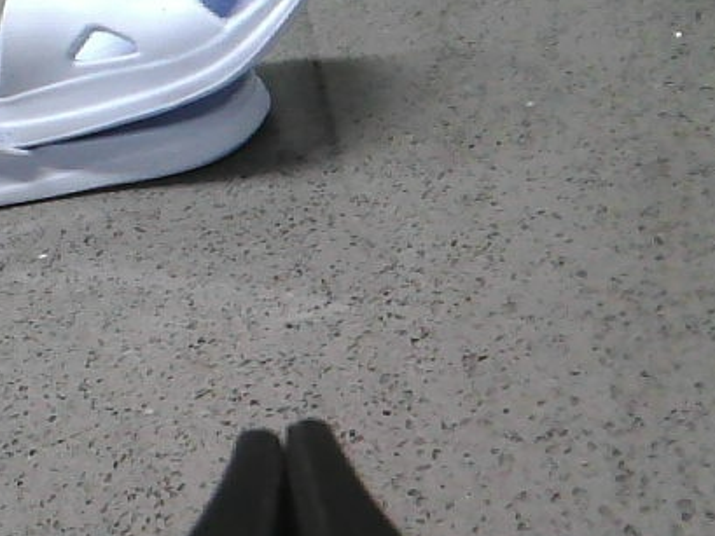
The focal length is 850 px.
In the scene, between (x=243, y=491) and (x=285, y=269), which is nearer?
(x=243, y=491)

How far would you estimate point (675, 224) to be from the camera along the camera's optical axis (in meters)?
0.296

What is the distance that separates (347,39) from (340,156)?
0.112 meters

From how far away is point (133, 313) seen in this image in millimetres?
316

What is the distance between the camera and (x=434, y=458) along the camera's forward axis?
242 mm

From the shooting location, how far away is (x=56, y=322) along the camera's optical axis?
0.321m

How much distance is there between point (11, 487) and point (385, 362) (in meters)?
0.124

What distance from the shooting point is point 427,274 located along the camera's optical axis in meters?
0.301

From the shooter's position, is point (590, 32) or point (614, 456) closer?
point (614, 456)

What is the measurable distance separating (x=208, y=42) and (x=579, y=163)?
147 mm

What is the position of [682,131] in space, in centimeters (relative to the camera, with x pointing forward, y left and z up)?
(33.4, -12.1, 5.1)

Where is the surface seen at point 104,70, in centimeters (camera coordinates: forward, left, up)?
(33.5, 10.1, 7.9)

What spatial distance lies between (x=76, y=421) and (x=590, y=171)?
204mm

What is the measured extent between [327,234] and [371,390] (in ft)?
0.272

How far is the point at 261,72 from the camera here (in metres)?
0.444

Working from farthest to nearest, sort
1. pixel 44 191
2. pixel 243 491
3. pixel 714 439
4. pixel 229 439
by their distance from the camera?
pixel 44 191 → pixel 229 439 → pixel 714 439 → pixel 243 491

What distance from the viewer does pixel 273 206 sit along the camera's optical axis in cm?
35.0

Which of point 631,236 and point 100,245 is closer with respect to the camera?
point 631,236

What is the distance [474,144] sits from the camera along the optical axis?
35.5 centimetres

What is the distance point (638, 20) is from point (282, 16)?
0.598 feet

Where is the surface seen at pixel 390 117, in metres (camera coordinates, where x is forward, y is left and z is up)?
(0.384, -0.015, 0.067)

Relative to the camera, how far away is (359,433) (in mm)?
253

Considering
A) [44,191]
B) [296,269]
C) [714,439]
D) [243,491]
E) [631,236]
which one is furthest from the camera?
[44,191]
